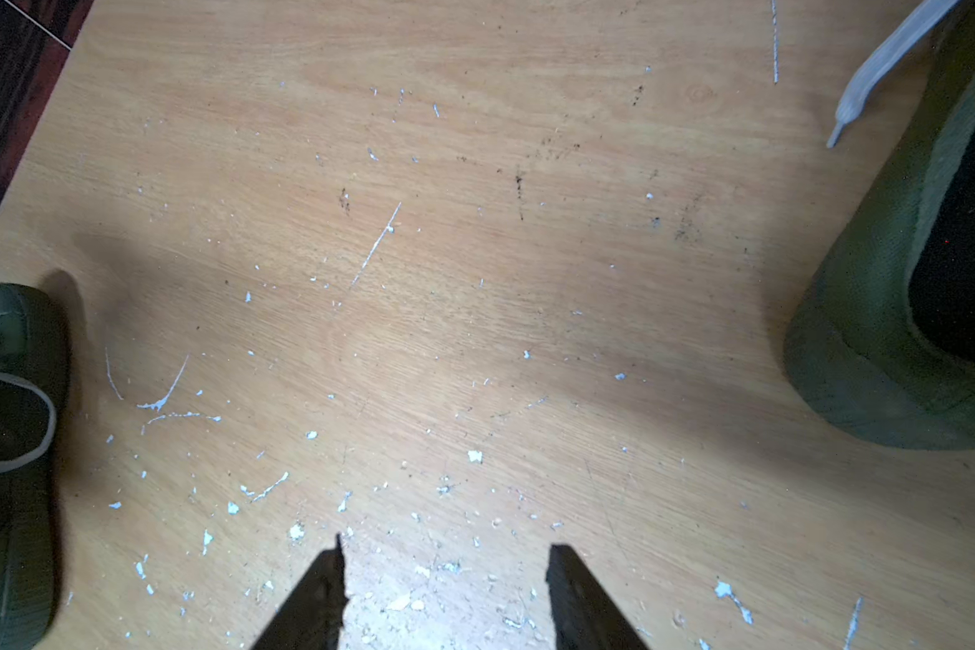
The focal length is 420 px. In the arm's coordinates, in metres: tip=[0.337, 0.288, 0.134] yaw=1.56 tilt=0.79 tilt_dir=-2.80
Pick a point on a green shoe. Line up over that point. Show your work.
Green shoe: at (903, 339)
Where the gripper would land: (515, 508)
Gap right in the picture: about 0.133 m
Gap up in the picture: about 0.058 m
Picture right, in the arm's axes = (cos(yaw), sin(yaw)) = (cos(1.56), sin(1.56)) = (0.011, 1.000)
Picture up, in the arm's axes = (-sin(yaw), cos(yaw)) = (-1.000, 0.011)
Move = gap right * picture right + gap up * picture up = 0.133 * (0.011, 1.000) + 0.058 * (-1.000, 0.011) = (-0.057, 0.134) m
Target = tip + move = (0.337, 0.288) + (-0.057, 0.134) = (0.280, 0.422) m
Distance to move = sqrt((-0.057)^2 + 0.134^2) = 0.146 m
Lined up to begin with (within 0.02 m)? 0.146 >= 0.02, so no
